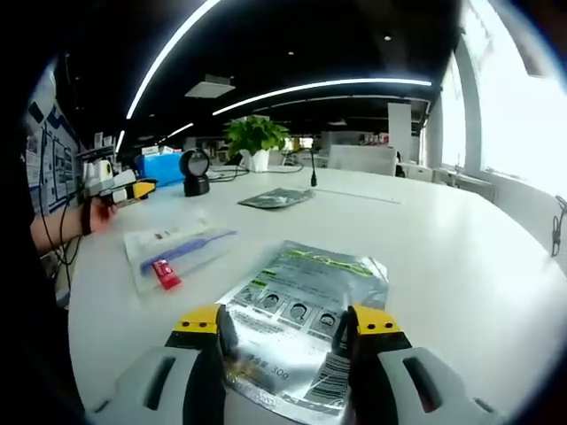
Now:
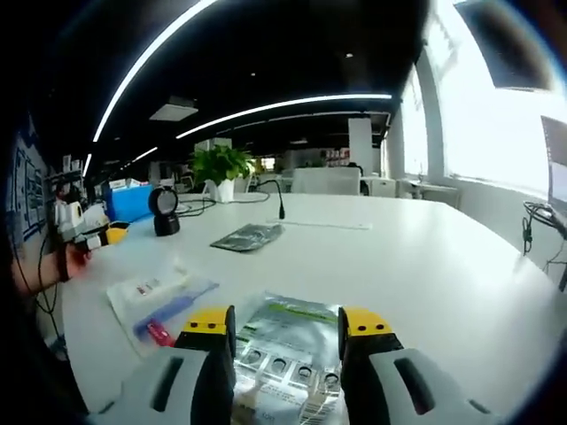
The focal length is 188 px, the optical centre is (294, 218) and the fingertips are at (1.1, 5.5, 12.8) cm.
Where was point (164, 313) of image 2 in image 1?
[174, 253]
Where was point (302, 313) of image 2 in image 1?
[327, 262]
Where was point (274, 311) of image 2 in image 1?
[296, 258]
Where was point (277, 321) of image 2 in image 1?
[299, 268]
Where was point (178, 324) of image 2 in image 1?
[187, 263]
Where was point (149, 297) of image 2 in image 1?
[165, 241]
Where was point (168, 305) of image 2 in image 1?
[181, 246]
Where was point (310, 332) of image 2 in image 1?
[335, 280]
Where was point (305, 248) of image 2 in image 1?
[333, 210]
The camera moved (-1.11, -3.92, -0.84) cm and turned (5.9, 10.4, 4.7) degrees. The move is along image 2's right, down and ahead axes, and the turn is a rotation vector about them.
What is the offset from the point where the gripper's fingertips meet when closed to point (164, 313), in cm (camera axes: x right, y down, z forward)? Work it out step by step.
Same point in image 1: (174, 253)
Lens distortion: too large to triangulate
Estimated depth ≈ 14.8 cm
Right of the camera ≈ -14.1 cm
Down from the camera ≈ 10.3 cm
Offset = (right, down, depth) − fingertips = (-14.1, 10.3, 14.8) − (1.1, 5.5, 12.8) = (-15.2, 4.8, 2.0) cm
If I closed now, would that point be between the fingertips? no
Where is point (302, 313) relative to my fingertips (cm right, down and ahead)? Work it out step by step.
Same point in image 1: (327, 262)
Lens distortion: too large to triangulate
Estimated depth ≈ 17.9 cm
Right of the camera ≈ 0.8 cm
Down from the camera ≈ 10.0 cm
Offset = (right, down, depth) − fingertips = (0.8, 10.0, 17.9) − (1.1, 5.5, 12.8) = (-0.3, 4.5, 5.1) cm
If I closed now, would that point be between the fingertips? no
